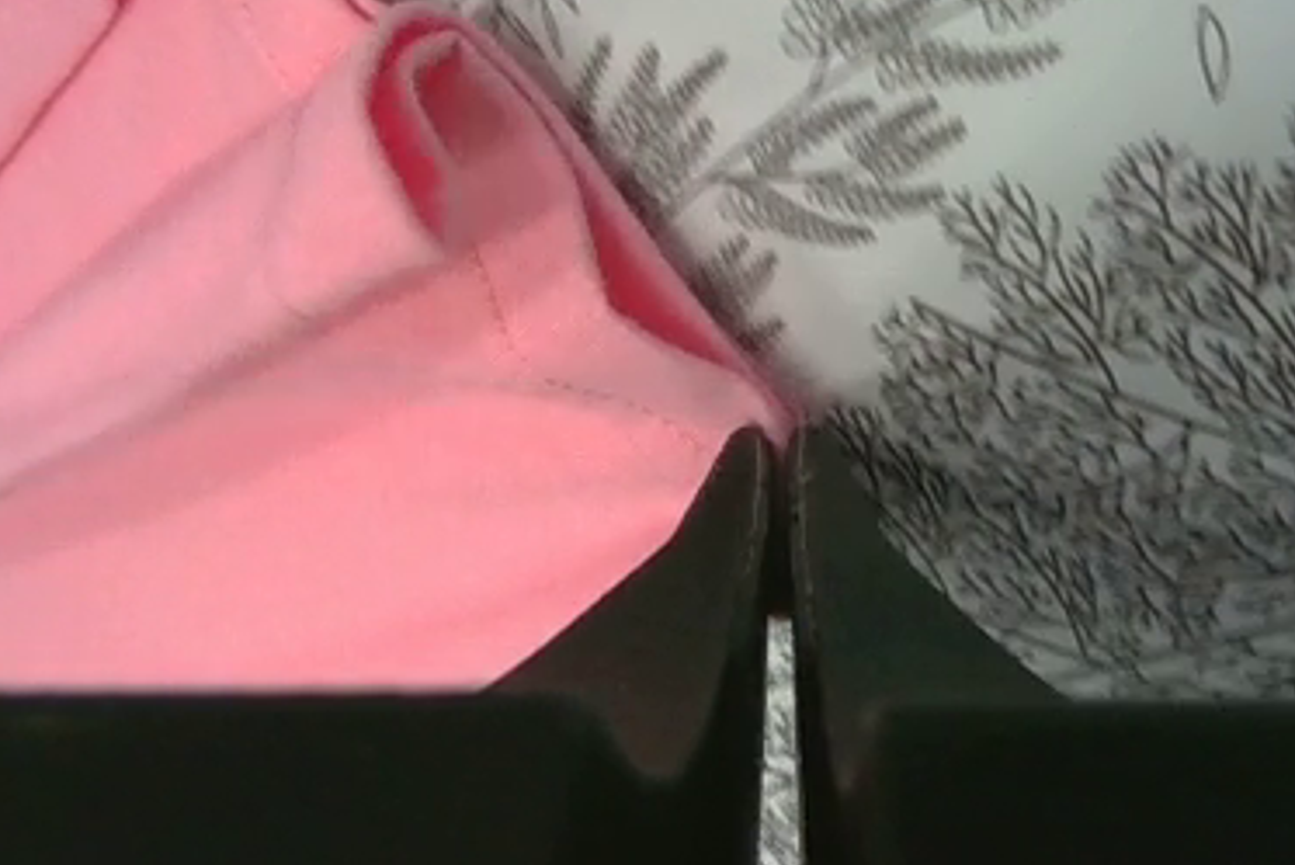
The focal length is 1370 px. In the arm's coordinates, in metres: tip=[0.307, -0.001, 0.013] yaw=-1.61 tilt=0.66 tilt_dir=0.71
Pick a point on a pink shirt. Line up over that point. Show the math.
Pink shirt: at (175, 317)
Spot straight below the gripper: (801, 441)
Gap right in the picture ≈ -0.077 m
Gap up in the picture ≈ 0.006 m
Picture right, in the arm's axes = (cos(yaw), sin(yaw)) = (cos(-1.61), sin(-1.61)) = (-0.039, -0.999)
Picture up, in the arm's axes = (-sin(yaw), cos(yaw)) = (0.999, -0.039)
Move = gap right × picture right + gap up × picture up = -0.077 × (-0.039, -0.999) + 0.006 × (0.999, -0.039) = (0.009, 0.077) m
Target = tip + move = (0.307, -0.001) + (0.009, 0.077) = (0.316, 0.076) m
Length of the move = √(0.009² + 0.077²) = 0.078 m
Lined up already (within 0.02 m)? 0.078 ≥ 0.02, so no
